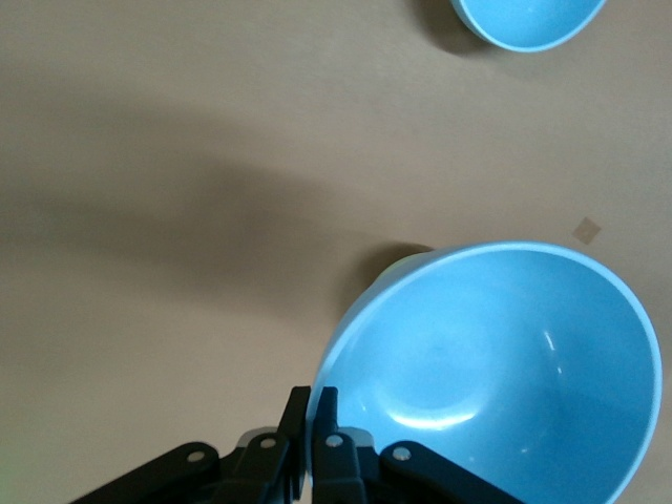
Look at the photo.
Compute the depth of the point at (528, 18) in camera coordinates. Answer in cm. 33.0 cm
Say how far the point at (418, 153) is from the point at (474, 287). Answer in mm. 221 mm
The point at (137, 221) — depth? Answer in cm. 35.2 cm
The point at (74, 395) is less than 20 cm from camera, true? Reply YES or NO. NO
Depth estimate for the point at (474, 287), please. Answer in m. 0.182 m
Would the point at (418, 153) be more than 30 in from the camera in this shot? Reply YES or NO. NO
